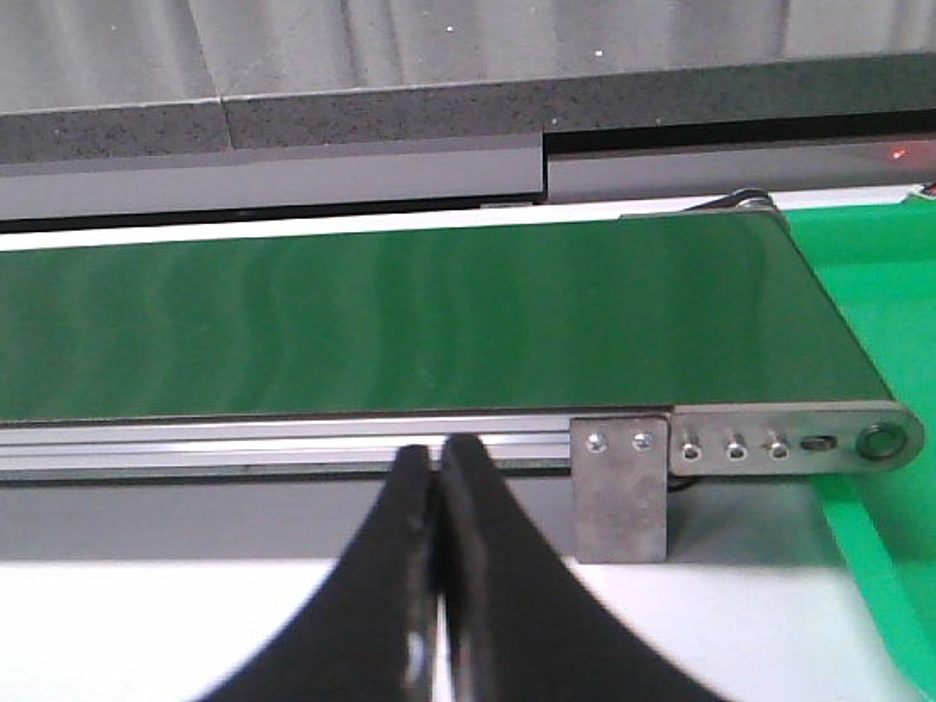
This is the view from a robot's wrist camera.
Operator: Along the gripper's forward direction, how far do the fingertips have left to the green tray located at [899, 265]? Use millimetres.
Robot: 337 millimetres.
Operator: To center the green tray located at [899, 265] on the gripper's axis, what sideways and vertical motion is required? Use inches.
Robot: Right: 10.2 inches and down: 3.4 inches.
